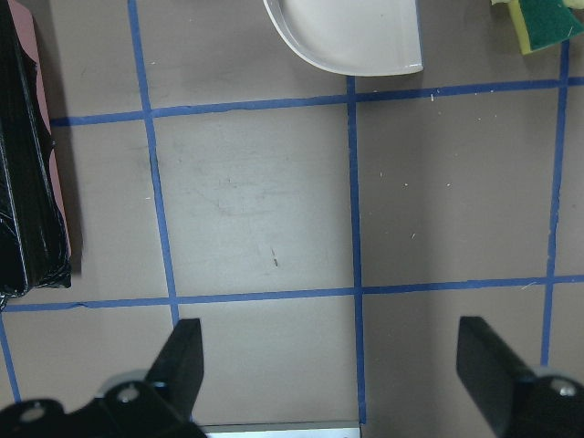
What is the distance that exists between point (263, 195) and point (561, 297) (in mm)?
396

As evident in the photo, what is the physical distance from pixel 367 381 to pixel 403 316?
0.10 m

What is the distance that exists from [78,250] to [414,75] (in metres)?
0.46

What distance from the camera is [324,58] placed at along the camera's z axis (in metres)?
0.47

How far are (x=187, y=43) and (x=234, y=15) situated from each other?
0.06m

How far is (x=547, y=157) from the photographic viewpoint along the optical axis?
49.9 cm

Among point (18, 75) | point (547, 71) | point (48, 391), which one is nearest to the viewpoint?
point (18, 75)

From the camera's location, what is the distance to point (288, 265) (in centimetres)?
53.7

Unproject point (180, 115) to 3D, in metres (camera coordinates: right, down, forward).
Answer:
(-0.140, -0.120, 0.500)

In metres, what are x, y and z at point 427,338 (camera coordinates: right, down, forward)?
(0.166, 0.157, 0.554)

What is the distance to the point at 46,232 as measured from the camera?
474 mm

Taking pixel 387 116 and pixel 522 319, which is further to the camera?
pixel 522 319

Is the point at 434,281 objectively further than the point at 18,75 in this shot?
Yes

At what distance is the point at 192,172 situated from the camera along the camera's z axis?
1.686ft

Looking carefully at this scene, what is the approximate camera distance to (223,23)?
0.48 m

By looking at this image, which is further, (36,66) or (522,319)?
(522,319)

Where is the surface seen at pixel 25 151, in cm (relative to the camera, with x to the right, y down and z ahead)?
(-28.5, -6.8, 44.1)

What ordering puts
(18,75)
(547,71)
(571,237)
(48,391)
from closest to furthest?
1. (18,75)
2. (547,71)
3. (571,237)
4. (48,391)

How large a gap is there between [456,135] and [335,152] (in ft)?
0.47

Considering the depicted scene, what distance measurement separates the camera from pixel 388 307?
0.55 metres

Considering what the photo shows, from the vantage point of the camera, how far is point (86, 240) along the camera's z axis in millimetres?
537

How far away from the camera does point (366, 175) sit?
0.51 metres

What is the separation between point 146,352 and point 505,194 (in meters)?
0.50
